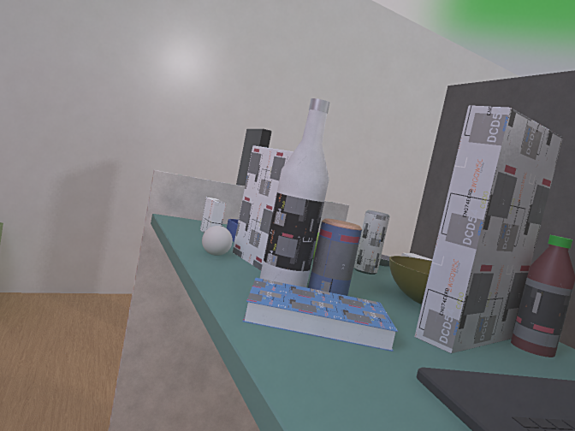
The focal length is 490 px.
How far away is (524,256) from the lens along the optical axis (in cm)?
71.9

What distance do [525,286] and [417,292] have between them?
0.176 meters

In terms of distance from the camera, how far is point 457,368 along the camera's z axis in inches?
22.62

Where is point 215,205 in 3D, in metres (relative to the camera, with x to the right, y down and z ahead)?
(-0.164, -0.022, 1.113)

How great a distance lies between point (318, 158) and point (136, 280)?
801mm

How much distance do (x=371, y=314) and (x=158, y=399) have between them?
3.294 ft

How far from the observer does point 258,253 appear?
0.892 metres

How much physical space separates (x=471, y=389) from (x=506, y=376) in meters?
0.084

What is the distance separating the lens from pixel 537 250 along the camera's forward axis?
1.164 metres

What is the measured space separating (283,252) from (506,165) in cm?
33.1

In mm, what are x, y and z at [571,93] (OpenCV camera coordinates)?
(669, -288, 1143)

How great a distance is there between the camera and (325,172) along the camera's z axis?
74.6cm

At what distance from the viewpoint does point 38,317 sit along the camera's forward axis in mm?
2630

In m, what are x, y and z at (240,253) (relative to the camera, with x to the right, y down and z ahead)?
(-0.093, 0.075, 0.960)

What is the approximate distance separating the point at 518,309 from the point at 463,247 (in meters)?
0.208

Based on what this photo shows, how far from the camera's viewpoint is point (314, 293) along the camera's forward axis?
68.5 cm

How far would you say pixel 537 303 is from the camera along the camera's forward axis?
0.695 meters

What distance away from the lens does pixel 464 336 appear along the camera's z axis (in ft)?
2.092
